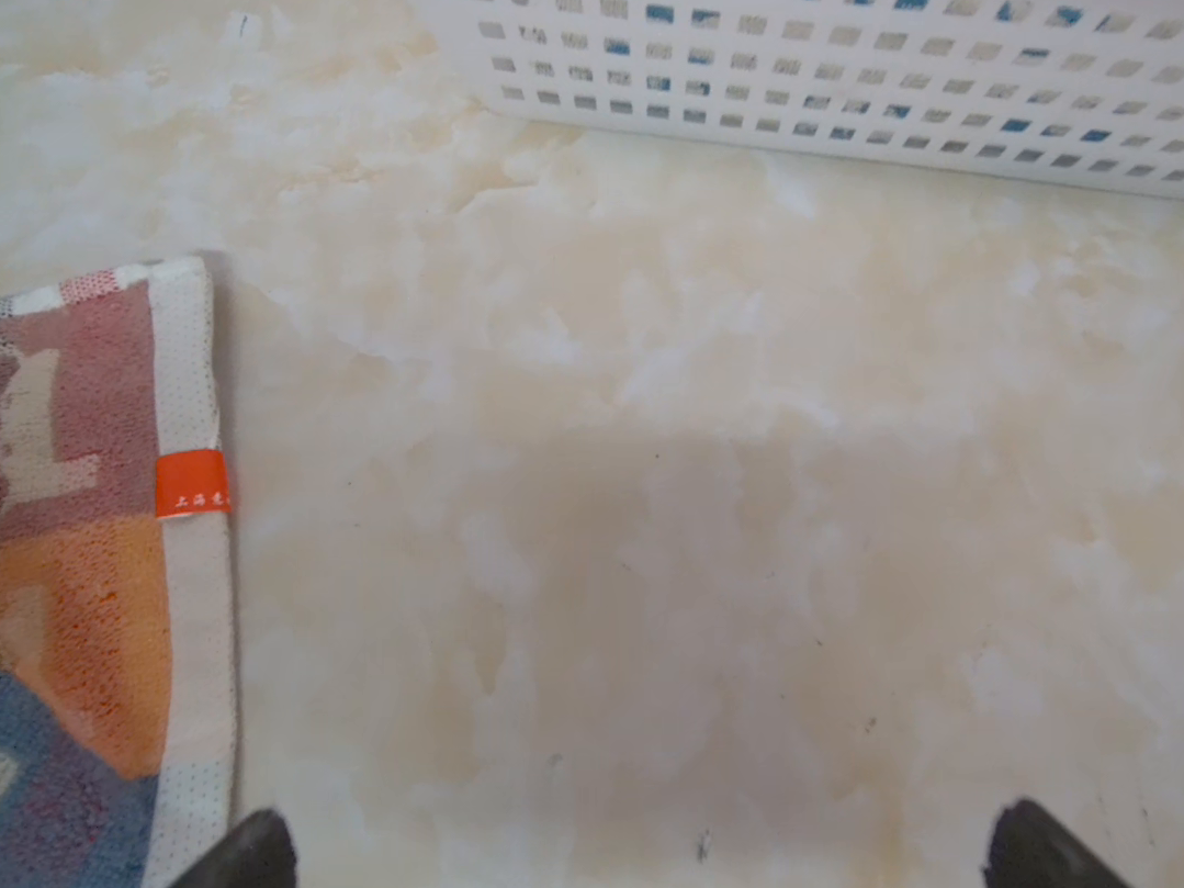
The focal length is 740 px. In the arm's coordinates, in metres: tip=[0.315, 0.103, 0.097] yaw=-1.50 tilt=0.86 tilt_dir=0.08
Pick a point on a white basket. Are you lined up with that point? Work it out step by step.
White basket: at (958, 66)
Where the gripper would land if lowered vertically: (633, 805)
Offset right in the picture ≈ 0.077 m
Offset up in the picture ≈ 0.148 m
Picture right, in the arm's axes = (cos(yaw), sin(yaw)) = (cos(-1.50), sin(-1.50)) = (0.071, -0.997)
Picture up, in the arm's axes = (-sin(yaw), cos(yaw)) = (0.997, 0.071)
Move = offset right × picture right + offset up × picture up = 0.077 × (0.071, -0.997) + 0.148 × (0.997, 0.071) = (0.153, -0.066) m
Goal = tip + move = (0.315, 0.103) + (0.153, -0.066) = (0.468, 0.037) m
Distance to move = √(0.153² + (-0.066)²) = 0.167 m
Lined up (within 0.02 m)? 0.167 ≥ 0.02, so no
